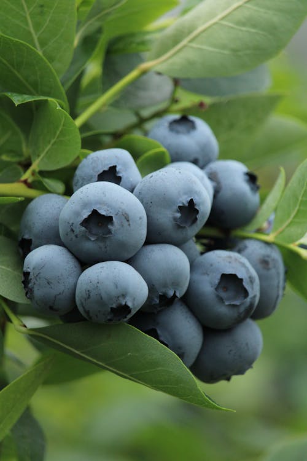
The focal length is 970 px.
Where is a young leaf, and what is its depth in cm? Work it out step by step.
Pixel: (126, 357)
Opposite edges: (32, 329), (220, 407)
Size in the image = √((220 - 32)² + (407 - 329)²) = 204 px
Physical size ≈ 4.0 cm
Depth = focal length · physical size / size in the image = 970 · 4.0 / 204 = 19.0 cm
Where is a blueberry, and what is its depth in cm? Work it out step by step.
Pixel: (103, 223)
Opposite edges: (59, 221), (145, 225)
Size in the image = √((145 - 59)² + (225 - 221)²) = 86 px
Physical size ≈ 1.6 cm
Depth = focal length · physical size / size in the image = 970 · 1.6 / 86 = 18.0 cm
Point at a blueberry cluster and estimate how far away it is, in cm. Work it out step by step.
Pixel: (157, 251)
Opposite edges: (37, 198), (275, 305)
Size in the image = √((275 - 37)² + (305 - 198)²) = 261 px
Physical size ≈ 5.2 cm
Depth = focal length · physical size / size in the image = 970 · 5.2 / 261 = 19.3 cm
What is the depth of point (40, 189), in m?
0.205
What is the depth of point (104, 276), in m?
0.181
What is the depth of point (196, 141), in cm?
21.9
